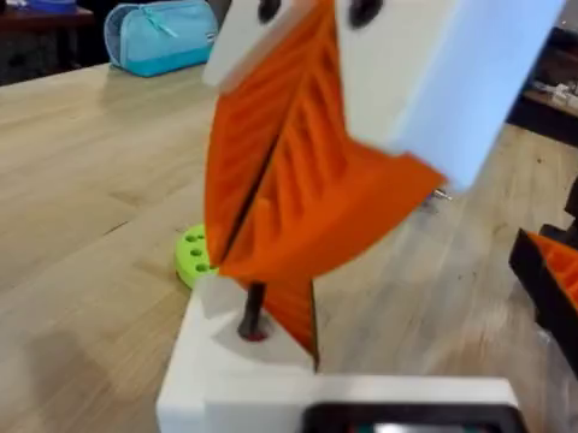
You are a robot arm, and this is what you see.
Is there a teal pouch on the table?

Yes, a teal pouch is on the table.

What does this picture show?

A gripper with orange fingers is over a white object on a wooden table, with a bright green piece with holes and a teal pouch further back.

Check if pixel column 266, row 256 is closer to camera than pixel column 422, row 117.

no

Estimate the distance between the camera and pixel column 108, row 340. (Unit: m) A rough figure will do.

approximately 0.32 m

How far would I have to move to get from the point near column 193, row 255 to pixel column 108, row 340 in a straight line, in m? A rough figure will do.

approximately 0.09 m

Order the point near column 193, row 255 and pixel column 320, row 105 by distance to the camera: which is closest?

pixel column 320, row 105

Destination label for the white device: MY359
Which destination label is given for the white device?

Label MY359

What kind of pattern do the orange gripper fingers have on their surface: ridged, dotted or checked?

Ridged

